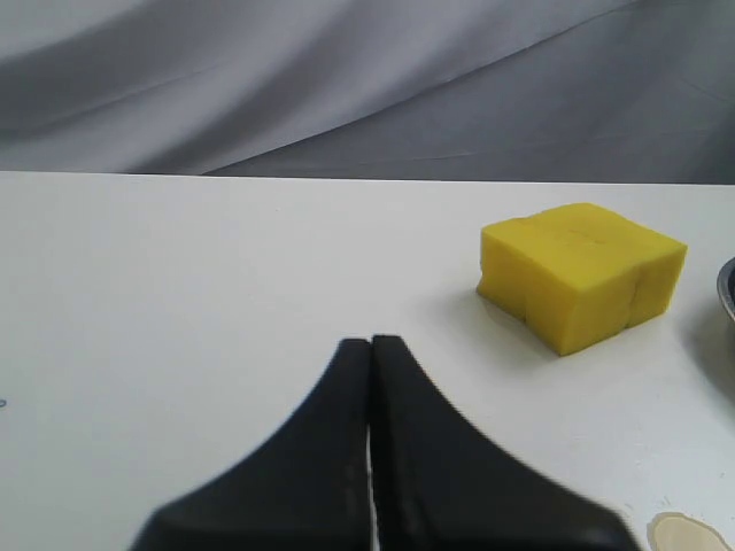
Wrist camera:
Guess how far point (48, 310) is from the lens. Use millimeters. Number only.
447
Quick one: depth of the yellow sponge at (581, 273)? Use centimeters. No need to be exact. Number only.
39
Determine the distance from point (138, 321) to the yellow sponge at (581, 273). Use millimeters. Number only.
329
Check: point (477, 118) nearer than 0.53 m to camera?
no
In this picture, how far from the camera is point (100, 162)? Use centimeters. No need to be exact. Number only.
110
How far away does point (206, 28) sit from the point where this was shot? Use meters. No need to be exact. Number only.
1.04
